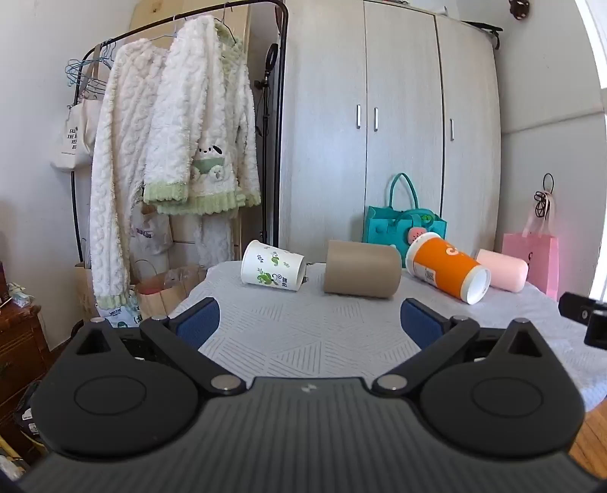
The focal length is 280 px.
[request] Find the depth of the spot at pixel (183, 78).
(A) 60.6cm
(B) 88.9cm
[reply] (A)
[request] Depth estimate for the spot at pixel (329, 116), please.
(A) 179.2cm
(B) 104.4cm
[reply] (B)
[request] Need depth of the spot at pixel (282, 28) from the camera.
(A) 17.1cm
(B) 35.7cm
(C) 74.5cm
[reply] (C)
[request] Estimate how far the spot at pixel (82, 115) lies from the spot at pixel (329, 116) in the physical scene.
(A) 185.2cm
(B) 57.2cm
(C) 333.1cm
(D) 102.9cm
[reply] (D)
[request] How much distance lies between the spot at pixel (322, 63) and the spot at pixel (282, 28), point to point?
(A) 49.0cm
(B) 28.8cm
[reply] (B)
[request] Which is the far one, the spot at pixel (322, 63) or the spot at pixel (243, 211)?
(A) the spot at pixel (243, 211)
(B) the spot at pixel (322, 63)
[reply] (A)
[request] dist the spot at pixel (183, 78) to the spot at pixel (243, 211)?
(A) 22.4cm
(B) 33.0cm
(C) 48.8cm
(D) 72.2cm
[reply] (D)
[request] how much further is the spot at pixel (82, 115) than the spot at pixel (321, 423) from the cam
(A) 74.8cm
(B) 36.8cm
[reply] (A)
